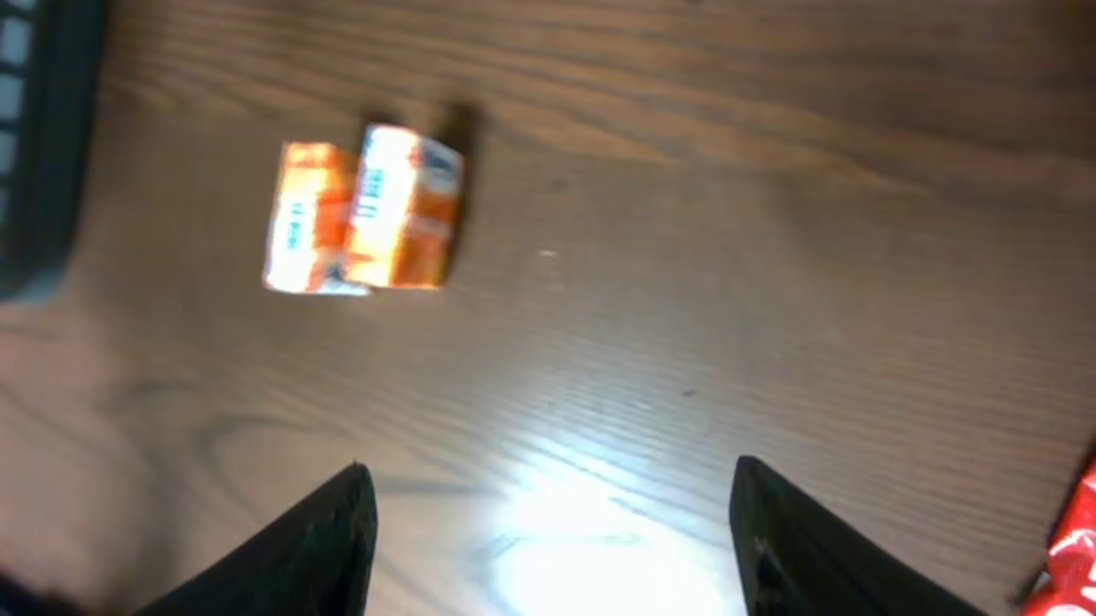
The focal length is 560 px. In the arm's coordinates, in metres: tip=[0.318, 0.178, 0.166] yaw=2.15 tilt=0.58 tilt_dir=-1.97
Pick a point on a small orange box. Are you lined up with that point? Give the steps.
Small orange box: at (413, 170)
Where the gripper would land: (674, 396)
Offset right in the image ~ -0.108 m
Offset up in the image ~ 0.103 m
Image right, in the arm's axes = (cos(yaw), sin(yaw)) = (cos(2.15), sin(2.15)) = (-0.547, 0.837)
Image up, in the arm's axes = (-sin(yaw), cos(yaw)) = (-0.837, -0.547)
Move = offset right * image right + offset up * image up = -0.108 * (-0.547, 0.837) + 0.103 * (-0.837, -0.547) = (-0.027, -0.147) m
Goal = tip + move = (0.318, 0.178) + (-0.027, -0.147) = (0.291, 0.031) m
Distance to move = sqrt((-0.027)**2 + (-0.147)**2) = 0.149 m
Lined up (within 0.02 m)? 0.149 >= 0.02, so no
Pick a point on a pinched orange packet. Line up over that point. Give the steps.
Pinched orange packet: at (310, 221)
Where the gripper would land: (674, 396)
Offset right in the image ~ -0.165 m
Offset up in the image ~ 0.083 m
Image right, in the arm's axes = (cos(yaw), sin(yaw)) = (cos(2.15), sin(2.15)) = (-0.547, 0.837)
Image up, in the arm's axes = (-sin(yaw), cos(yaw)) = (-0.837, -0.547)
Move = offset right * image right + offset up * image up = -0.165 * (-0.547, 0.837) + 0.083 * (-0.837, -0.547) = (0.021, -0.184) m
Goal = tip + move = (0.318, 0.178) + (0.021, -0.184) = (0.339, -0.006) m
Distance to move = sqrt(0.021**2 + (-0.184)**2) = 0.185 m
Already lined up (within 0.02 m)? 0.185 >= 0.02, so no
